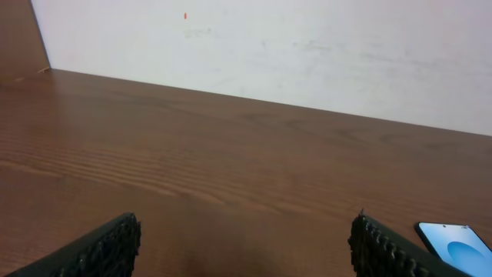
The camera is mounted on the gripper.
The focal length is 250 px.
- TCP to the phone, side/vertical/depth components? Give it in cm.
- Right 25 cm, down 17 cm, forward 15 cm.
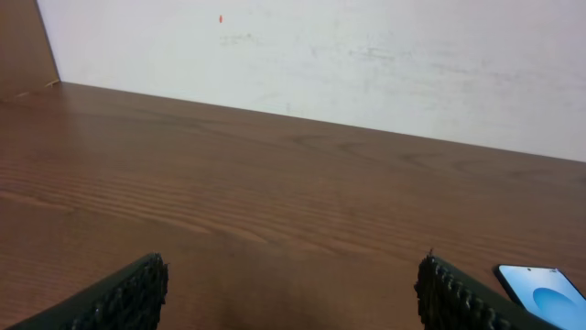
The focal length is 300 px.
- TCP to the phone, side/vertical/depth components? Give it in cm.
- Right 25 cm, down 18 cm, forward 15 cm.
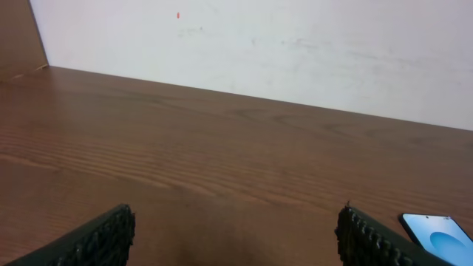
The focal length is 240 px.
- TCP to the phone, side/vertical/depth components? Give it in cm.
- Right 25 cm, down 18 cm, forward 15 cm.
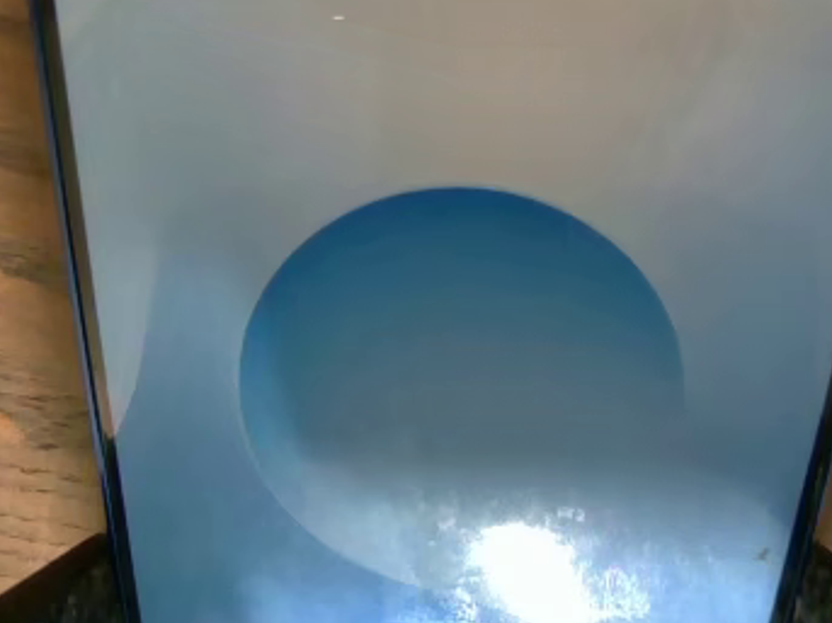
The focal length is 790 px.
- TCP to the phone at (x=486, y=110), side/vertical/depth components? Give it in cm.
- Right 0 cm, up 6 cm, back 0 cm.
